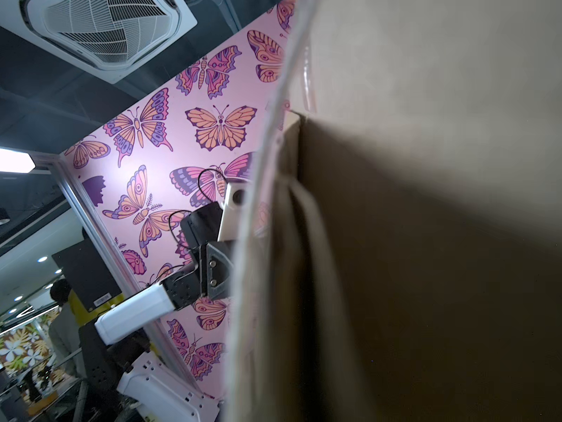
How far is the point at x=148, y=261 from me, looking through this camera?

81.2 centimeters.

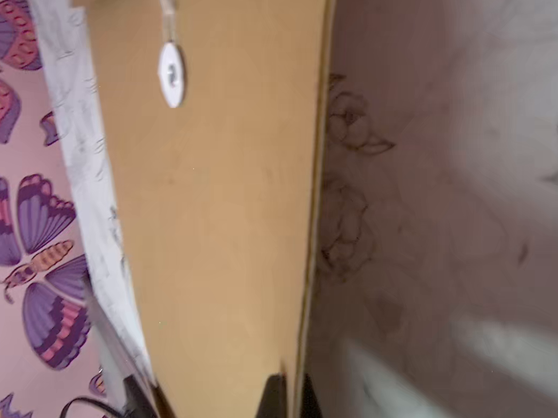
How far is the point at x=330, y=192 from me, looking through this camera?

10.4 centimeters.

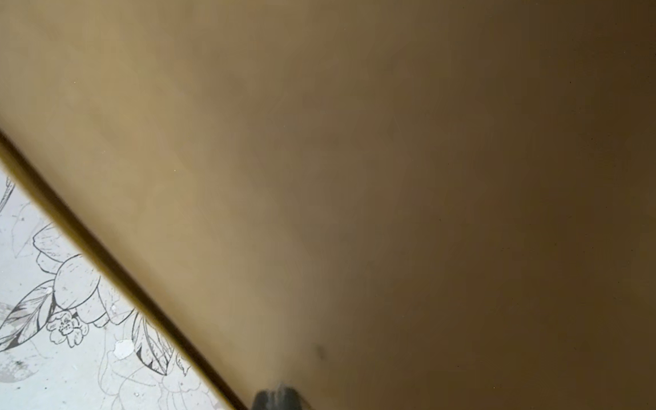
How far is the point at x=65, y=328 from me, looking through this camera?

22.5 centimeters.

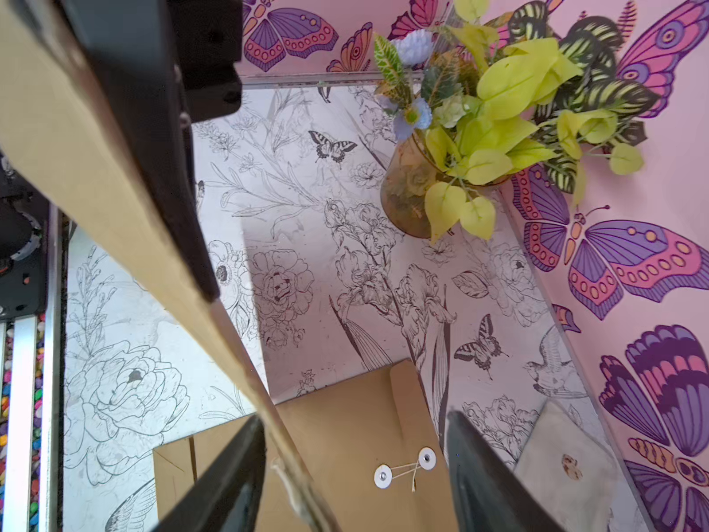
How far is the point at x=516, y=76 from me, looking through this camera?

29.0 centimeters.

